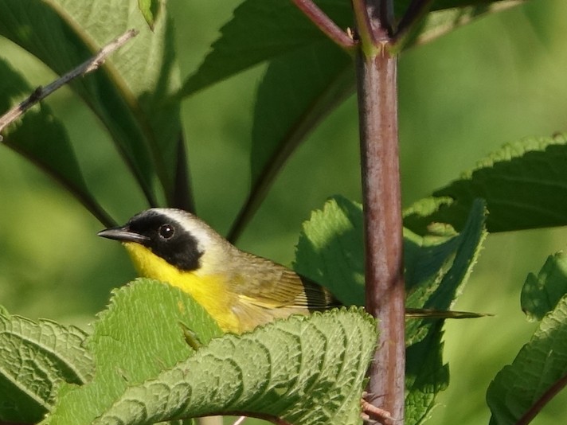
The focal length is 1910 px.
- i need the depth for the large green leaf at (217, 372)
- 555 millimeters
